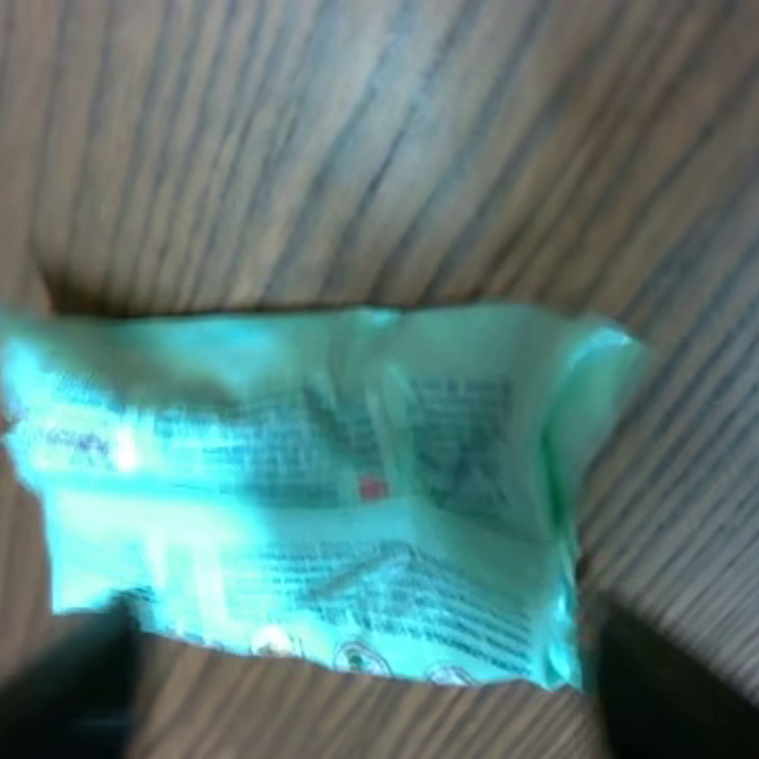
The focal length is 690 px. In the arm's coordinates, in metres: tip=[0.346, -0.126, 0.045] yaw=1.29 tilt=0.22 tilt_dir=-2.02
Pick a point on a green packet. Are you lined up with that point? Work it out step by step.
Green packet: at (298, 471)
Where the gripper would land: (414, 467)
Offset right in the picture ≈ -0.023 m
Offset up in the picture ≈ -0.003 m
Picture right, in the arm's axes = (cos(yaw), sin(yaw)) = (cos(1.29), sin(1.29)) = (0.277, 0.961)
Picture up, in the arm's axes = (-sin(yaw), cos(yaw)) = (-0.961, 0.277)
Move = offset right × picture right + offset up × picture up = -0.023 × (0.277, 0.961) + (-0.003) × (-0.961, 0.277) = (-0.003, -0.023) m
Target = tip + move = (0.346, -0.126) + (-0.003, -0.023) = (0.343, -0.149) m
Distance to move = √((-0.003)² + (-0.023)²) = 0.023 m
Lined up (within 0.02 m)? 0.023 ≥ 0.02, so no
